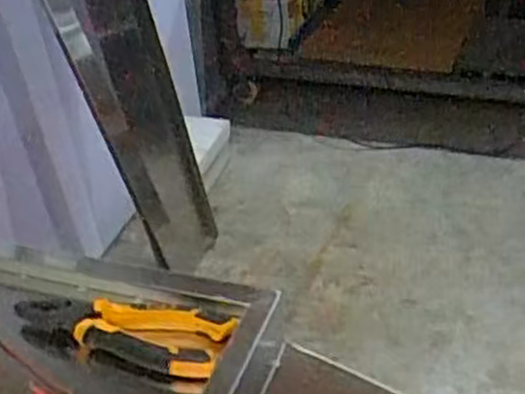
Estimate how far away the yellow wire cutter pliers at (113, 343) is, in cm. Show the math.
Edges: (14, 306), (223, 350)
True size across the line of sight ≈ 15.7 cm
Size in pixels = √((223 - 14)² + (350 - 306)²) = 214 px
Focal length ≈ 770 px
Depth = focal length · true size / size in pixels = 770 · 15.7 / 214 = 56.5 cm
